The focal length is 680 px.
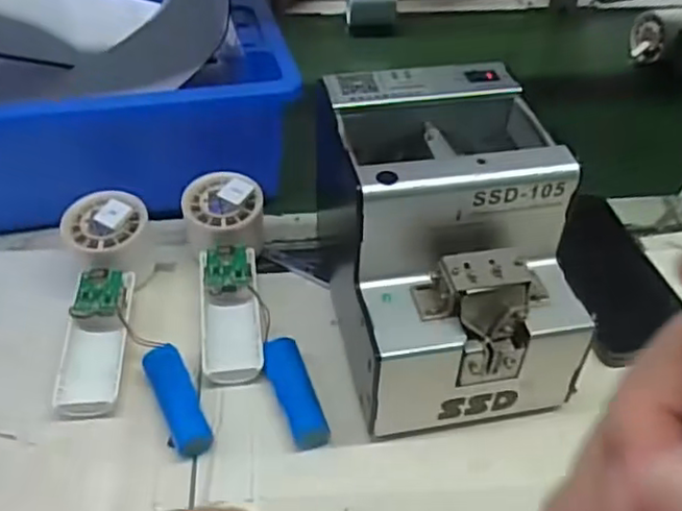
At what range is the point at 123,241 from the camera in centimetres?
46.5

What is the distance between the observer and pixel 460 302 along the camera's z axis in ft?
1.193

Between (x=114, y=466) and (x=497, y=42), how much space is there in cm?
73.3

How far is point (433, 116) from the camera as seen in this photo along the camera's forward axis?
439mm

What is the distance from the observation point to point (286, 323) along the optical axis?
1.555ft

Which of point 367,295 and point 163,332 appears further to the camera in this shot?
point 163,332

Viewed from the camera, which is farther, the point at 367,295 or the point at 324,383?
the point at 324,383

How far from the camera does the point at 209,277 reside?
0.470m

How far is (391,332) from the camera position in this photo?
1.204 ft

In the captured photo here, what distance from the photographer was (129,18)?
746 millimetres

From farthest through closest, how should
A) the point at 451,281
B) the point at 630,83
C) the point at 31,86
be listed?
1. the point at 630,83
2. the point at 31,86
3. the point at 451,281

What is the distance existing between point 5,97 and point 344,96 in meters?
0.426

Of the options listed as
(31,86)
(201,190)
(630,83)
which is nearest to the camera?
(201,190)

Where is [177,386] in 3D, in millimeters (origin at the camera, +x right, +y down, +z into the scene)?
(-98, 79, 411)

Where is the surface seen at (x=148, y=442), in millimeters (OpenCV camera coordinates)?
(-113, 110, 401)

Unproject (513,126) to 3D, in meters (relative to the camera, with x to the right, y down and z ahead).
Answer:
(0.111, -0.083, 0.440)

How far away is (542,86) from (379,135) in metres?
0.554

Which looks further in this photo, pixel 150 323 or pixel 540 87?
pixel 540 87

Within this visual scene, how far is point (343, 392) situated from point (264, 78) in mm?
265

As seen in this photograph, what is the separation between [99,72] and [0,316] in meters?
0.313

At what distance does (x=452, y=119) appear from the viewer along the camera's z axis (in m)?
0.436

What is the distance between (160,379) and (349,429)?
4.71 inches

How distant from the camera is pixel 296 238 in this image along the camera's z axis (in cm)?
54.2
